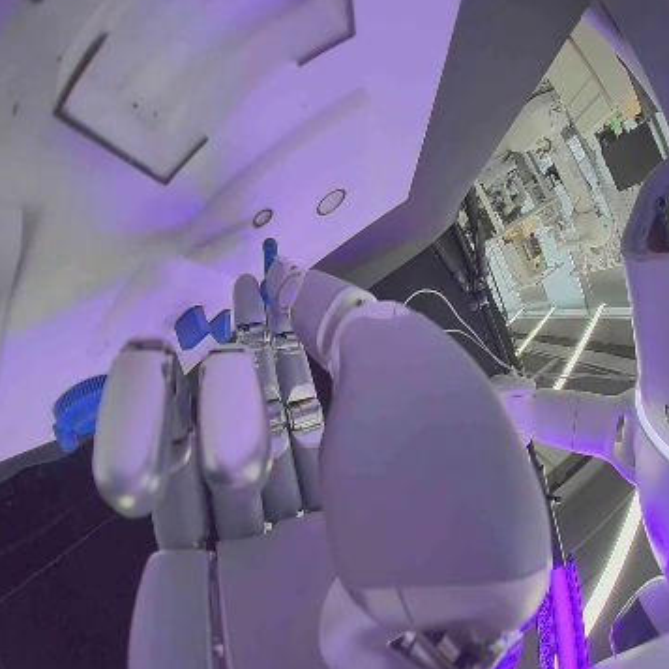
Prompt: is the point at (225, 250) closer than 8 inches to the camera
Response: Yes.

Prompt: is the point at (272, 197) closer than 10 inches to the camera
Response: Yes.

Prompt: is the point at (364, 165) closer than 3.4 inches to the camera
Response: No.

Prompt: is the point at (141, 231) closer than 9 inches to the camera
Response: Yes.

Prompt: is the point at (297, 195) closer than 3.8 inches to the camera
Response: No.

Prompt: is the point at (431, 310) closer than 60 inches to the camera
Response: Yes.

